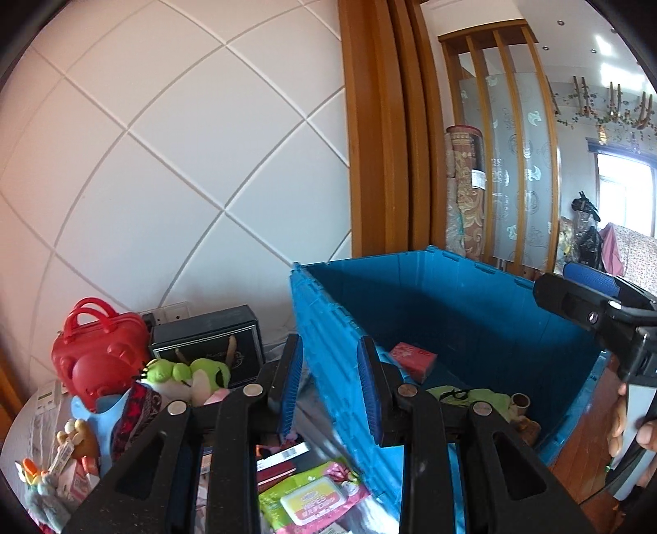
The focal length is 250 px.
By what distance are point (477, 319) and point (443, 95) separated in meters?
1.36

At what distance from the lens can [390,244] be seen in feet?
3.00

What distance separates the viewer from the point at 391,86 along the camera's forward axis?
0.71 meters

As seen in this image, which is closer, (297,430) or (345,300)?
(297,430)

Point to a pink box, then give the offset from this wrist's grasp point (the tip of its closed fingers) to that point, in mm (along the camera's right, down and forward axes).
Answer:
(412, 360), offset (217, 175, 459)

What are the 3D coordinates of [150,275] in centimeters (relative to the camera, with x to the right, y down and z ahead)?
(-52.3, -0.8, 61.7)

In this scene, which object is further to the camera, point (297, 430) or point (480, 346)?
point (480, 346)

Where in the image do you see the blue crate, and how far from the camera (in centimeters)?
(324, 329), 35.7 centimeters

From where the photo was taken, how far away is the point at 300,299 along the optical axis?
491mm

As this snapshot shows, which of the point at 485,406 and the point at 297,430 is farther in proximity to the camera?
the point at 297,430

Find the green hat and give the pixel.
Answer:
(472,399)

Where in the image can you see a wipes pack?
(316, 499)

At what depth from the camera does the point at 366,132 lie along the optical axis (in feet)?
2.48

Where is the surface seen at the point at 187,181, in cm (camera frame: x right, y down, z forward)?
(-40.4, -27.9, 61.3)

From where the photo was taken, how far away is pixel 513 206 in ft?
3.65

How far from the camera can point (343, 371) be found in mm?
298

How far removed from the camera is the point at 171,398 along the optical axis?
390 millimetres

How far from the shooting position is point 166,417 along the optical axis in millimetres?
61

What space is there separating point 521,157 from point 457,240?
663 millimetres

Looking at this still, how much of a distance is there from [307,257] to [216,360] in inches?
19.10

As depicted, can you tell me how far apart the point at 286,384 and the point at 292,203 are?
0.79m
